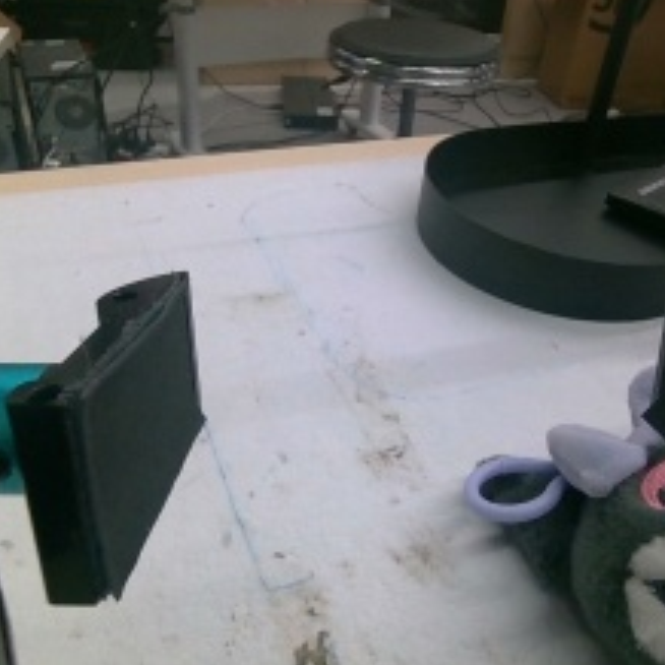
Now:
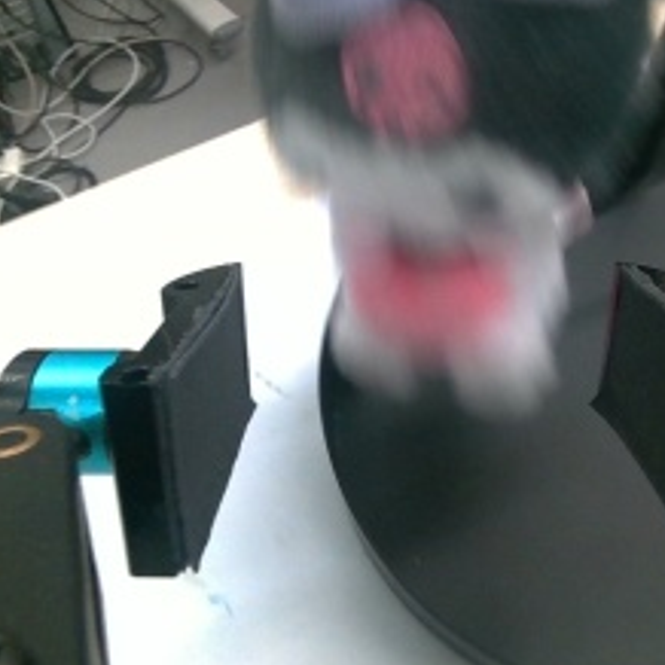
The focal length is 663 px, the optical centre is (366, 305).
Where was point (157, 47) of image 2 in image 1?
hidden
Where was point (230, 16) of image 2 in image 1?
hidden
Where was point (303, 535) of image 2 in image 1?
[405, 252]
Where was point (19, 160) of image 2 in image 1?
hidden
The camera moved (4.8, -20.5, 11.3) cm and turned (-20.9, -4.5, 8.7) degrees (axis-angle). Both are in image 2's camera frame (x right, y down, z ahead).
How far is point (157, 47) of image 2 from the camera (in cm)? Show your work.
Same point in image 1: hidden, so can't triangulate
Estimated depth ≈ 140.4 cm
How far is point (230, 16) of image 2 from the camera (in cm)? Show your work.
Same point in image 1: hidden, so can't triangulate
Estimated depth ≈ 132.7 cm
